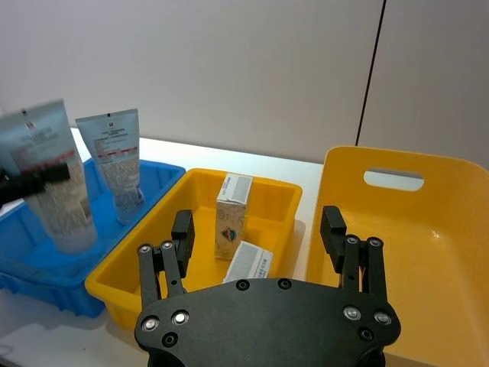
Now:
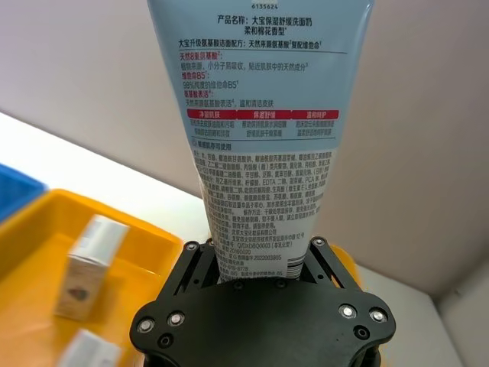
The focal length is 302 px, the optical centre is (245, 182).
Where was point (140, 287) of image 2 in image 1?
[274, 235]
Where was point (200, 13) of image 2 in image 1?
out of view
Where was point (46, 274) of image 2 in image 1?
[201, 234]
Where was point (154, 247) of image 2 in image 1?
[277, 198]
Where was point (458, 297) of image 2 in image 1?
out of view
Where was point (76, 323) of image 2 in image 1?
hidden
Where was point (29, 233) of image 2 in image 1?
[182, 205]
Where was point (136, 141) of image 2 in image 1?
[238, 126]
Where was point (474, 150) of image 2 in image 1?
out of view
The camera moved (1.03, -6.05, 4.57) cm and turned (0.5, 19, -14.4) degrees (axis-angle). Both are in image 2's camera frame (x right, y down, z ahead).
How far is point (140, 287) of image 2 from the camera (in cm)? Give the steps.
Same point in image 1: (274, 235)
Lens distortion: small
Corrected for the turn = (274, 235) rotated by (-0.5, -19, 14.4) degrees = (158, 232)
Shift in y = 232 - 287 = -55 px
Pixels from centre = 232 - 182 = 50 px
Depth = (focal length * move down - pixels from centre * move ahead) / shift = (302 * (-6.05) - 50 * 4.57) / (-55) = (-1827.1 - 228.5) / (-55) = -2055.6 / (-55) = 37.4 cm
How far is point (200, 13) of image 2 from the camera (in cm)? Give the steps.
Same point in image 1: out of view, so can't triangulate
Depth ~ 7.2 cm
